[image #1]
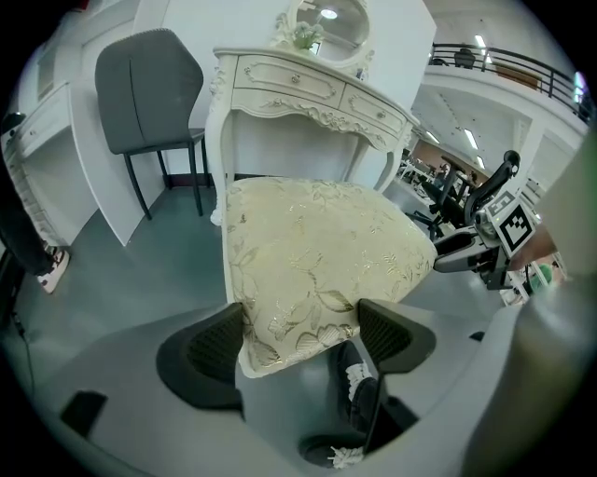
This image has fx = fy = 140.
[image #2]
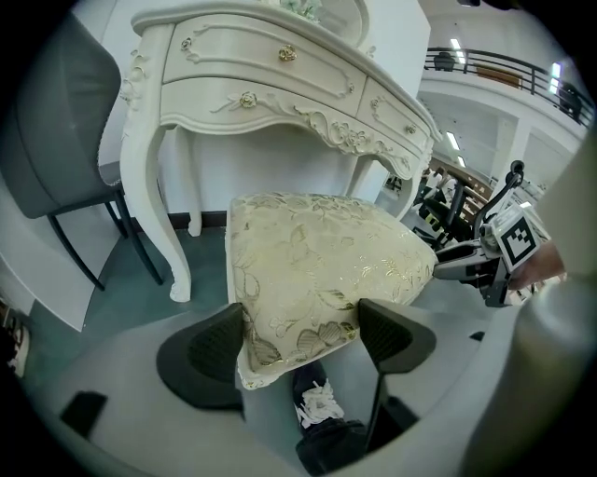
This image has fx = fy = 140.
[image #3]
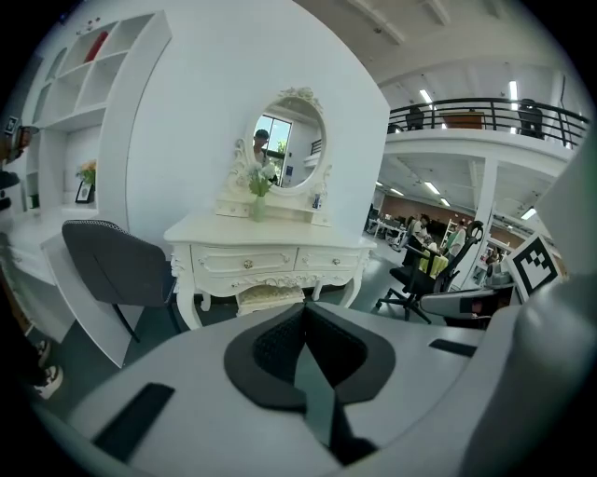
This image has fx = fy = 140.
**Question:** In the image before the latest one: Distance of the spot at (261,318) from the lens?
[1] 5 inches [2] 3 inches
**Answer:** [2]

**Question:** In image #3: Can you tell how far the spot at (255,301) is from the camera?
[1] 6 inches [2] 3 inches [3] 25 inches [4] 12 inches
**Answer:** [3]

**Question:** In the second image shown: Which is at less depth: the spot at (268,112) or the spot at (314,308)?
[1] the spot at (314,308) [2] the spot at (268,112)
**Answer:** [1]

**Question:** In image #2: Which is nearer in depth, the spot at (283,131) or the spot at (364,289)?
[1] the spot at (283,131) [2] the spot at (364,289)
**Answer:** [2]

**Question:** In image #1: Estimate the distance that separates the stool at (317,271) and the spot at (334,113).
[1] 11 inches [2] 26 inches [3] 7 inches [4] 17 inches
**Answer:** [2]

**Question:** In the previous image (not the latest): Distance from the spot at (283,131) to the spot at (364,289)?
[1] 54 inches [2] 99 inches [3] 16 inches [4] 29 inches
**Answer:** [4]

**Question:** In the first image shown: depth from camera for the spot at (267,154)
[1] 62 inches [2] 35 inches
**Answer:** [2]

